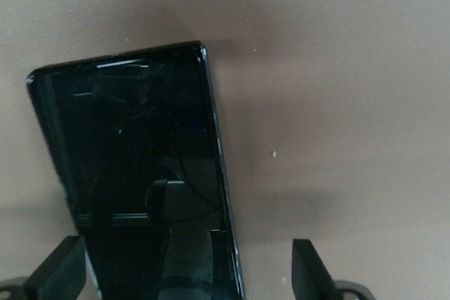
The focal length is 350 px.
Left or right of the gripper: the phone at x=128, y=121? Left!
